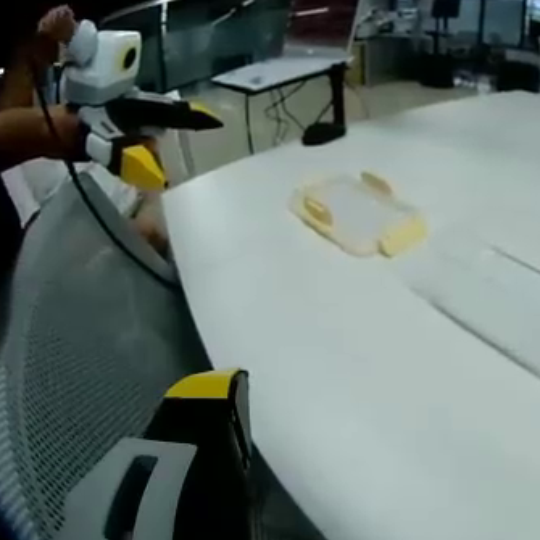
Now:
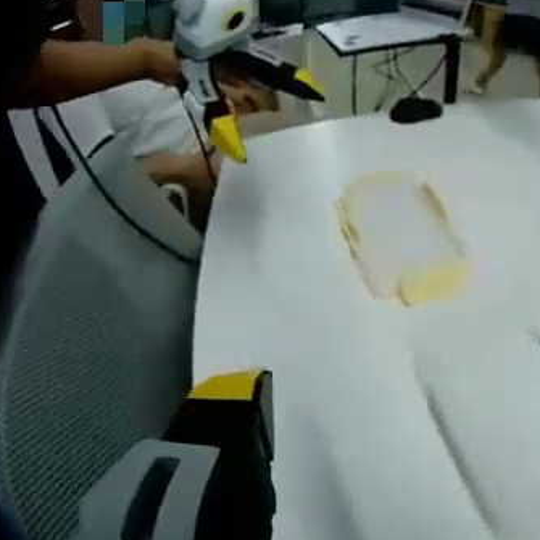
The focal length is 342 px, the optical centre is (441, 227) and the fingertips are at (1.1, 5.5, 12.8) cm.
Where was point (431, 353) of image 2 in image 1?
[421, 280]
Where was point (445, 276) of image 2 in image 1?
[411, 231]
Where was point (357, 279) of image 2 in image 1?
[334, 250]
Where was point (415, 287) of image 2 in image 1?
[391, 243]
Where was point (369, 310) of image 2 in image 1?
[355, 267]
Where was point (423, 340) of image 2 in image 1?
[411, 274]
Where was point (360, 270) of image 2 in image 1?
[334, 243]
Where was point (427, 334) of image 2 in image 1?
[413, 270]
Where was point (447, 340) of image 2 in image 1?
[432, 270]
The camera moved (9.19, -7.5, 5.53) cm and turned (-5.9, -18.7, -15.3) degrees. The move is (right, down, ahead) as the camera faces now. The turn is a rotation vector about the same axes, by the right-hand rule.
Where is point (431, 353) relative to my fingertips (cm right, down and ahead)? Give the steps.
Same point in image 1: (421, 280)
Lens distortion: small
Corrected for the turn = (421, 280) rotated by (5.9, 18.7, 15.3) degrees = (524, 253)
Shift in y = 253 - 353 = -100 px
Pixels from centre = 253 - 227 = 26 px
Depth = (focal length × move down - pixels from centre × move ahead) / shift = (342 × (-7.5) - 26 × 5.53) / (-100) = (-2565 - 143.78) / (-100) = -2708.78 / (-100) = 27.1 cm
Right of the camera ≈ -0.8 cm
Down from the camera ≈ 10.4 cm
Offset = (right, down, depth) - fingertips = (-0.8, 10.4, 27.1) - (1.1, 5.5, 12.8) = (-1.9, 4.9, 14.3) cm
Between the fingers? no
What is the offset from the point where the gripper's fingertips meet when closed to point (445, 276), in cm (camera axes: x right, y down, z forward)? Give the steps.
Same point in image 1: (411, 231)
Lens distortion: small
Corrected for the turn = (411, 231) rotated by (5.9, 18.7, 15.3) degrees = (528, 202)
Shift in x = 528 - 445 = 83 px
Pixels from centre = 528 - 441 = 87 px
Depth = (focal length × move right - pixels from centre × move ahead) / shift = (342 × 9.19 - 87 × 5.53) / 83 = (3142.98 - 481.11) / 83 = 2661.87 / 83 = 32.1 cm
Right of the camera = (x - centre x) × depth / focal length = (445 - 441) × 32.1 / 342 = 0.4 cm
Down from the camera = (y - centre y) × depth / focal length = (276 - 227) × 32.1 / 342 = 4.6 cm
Offset = (right, down, depth) - fingertips = (0.4, 4.6, 32.1) - (1.1, 5.5, 12.8) = (-0.7, -0.9, 19.3) cm
Between the fingers? no
